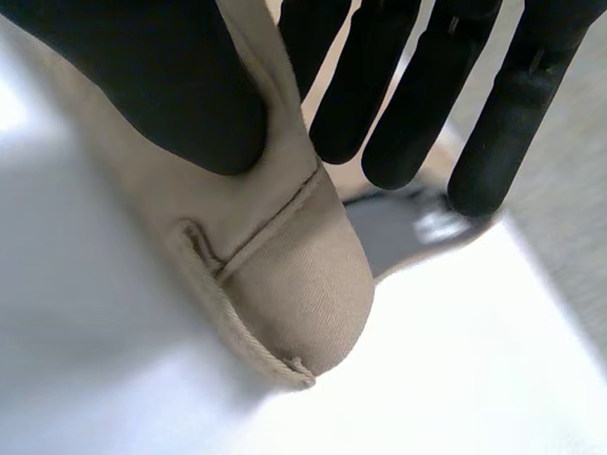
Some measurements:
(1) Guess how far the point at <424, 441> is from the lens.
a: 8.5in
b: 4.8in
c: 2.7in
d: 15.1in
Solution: a
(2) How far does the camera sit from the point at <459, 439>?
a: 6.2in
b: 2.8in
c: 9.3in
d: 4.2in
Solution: c
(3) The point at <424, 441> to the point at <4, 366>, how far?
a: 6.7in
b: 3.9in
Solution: a
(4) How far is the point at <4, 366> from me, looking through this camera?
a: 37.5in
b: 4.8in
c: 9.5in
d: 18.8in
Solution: b
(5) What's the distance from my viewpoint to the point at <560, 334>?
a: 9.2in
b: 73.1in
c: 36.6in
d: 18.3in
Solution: d
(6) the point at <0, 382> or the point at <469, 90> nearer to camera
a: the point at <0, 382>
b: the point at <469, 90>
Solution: a
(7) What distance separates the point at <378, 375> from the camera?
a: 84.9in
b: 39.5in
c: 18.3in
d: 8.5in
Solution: d
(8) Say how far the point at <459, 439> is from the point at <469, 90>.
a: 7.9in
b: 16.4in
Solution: b
